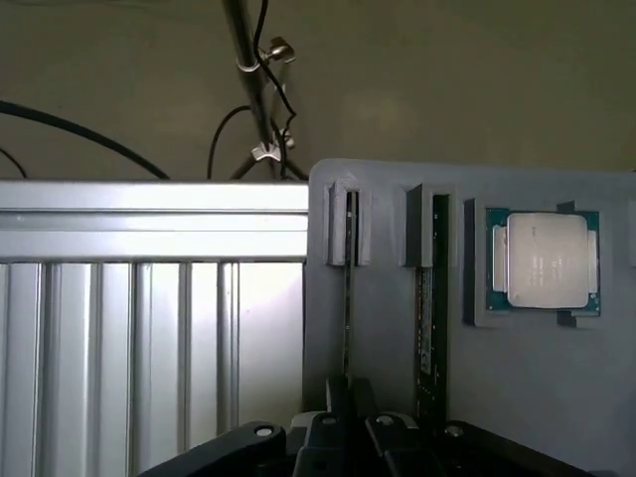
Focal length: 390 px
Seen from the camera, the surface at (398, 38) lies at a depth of 1.10 m.
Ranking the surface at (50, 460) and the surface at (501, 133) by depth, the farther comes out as the surface at (501, 133).
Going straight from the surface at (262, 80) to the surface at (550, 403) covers 0.37 m.
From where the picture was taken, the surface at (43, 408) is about 0.17 m away.
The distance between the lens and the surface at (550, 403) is 0.18 m.
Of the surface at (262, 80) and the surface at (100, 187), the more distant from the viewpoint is the surface at (262, 80).
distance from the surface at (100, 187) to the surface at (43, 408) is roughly 0.10 m
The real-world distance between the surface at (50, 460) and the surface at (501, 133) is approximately 1.20 m.
